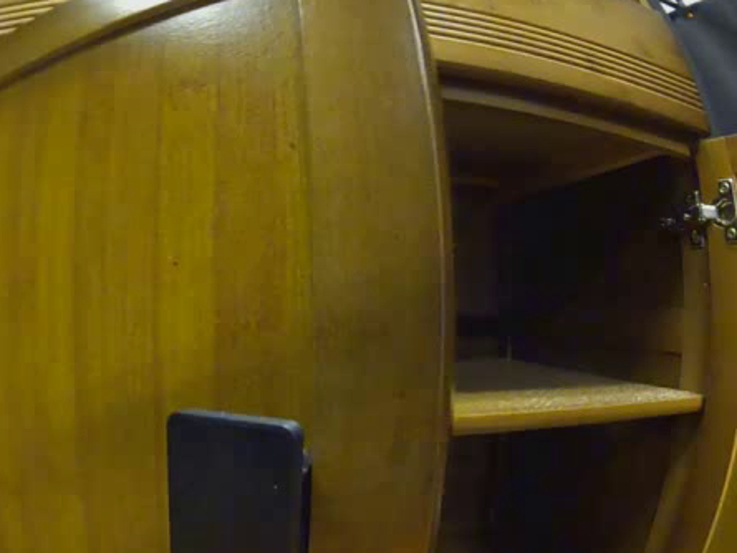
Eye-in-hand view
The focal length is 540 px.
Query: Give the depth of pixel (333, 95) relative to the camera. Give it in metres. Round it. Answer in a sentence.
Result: From the lens, pixel (333, 95) is about 0.15 metres away.
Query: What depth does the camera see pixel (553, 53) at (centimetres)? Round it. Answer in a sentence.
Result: Along the camera's viewing axis, pixel (553, 53) is 32 centimetres out.
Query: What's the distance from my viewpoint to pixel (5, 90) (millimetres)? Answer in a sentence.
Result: From the viewpoint of this photo, pixel (5, 90) is 196 millimetres away.
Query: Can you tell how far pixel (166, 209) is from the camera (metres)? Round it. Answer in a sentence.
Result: The depth of pixel (166, 209) is 0.17 metres.
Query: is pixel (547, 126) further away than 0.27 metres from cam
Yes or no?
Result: yes
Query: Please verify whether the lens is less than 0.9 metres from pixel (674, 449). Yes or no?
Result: yes
